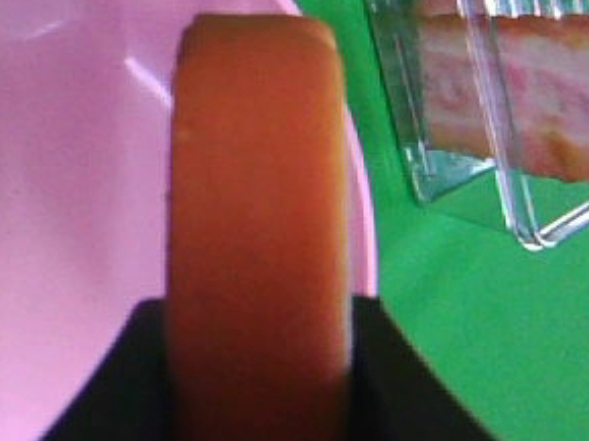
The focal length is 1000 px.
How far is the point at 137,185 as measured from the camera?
252mm

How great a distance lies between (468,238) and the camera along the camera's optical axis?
341 millimetres

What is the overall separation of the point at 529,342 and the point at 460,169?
87 mm

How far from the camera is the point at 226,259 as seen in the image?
0.101 m

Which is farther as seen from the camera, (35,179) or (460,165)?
(460,165)

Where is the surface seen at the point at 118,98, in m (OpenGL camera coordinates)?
(-0.044, 0.030, -0.245)

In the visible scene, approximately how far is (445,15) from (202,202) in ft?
0.642

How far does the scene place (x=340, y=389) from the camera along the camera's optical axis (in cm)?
10.2

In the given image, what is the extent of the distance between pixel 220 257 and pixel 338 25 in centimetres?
20.8

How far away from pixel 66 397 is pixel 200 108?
158 mm

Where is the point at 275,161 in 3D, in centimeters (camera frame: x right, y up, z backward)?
(-0.2, 0.6, -10.3)

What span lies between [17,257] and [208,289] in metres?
0.144

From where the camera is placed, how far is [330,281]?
0.336ft

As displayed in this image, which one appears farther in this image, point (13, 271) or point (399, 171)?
point (399, 171)

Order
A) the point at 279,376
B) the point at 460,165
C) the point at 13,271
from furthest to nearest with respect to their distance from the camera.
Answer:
the point at 460,165 > the point at 13,271 > the point at 279,376

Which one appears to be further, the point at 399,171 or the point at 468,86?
the point at 399,171

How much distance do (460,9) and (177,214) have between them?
7.23 inches

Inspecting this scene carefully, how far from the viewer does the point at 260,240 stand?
10.1cm

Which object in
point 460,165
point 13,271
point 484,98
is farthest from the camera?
point 460,165

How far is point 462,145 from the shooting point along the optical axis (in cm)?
29.5

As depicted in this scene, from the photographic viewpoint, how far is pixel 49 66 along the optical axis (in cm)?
23.2

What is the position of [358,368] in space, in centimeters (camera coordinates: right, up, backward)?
(0.6, -1.5, -10.3)

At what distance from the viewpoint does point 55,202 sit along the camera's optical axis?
23.8 centimetres
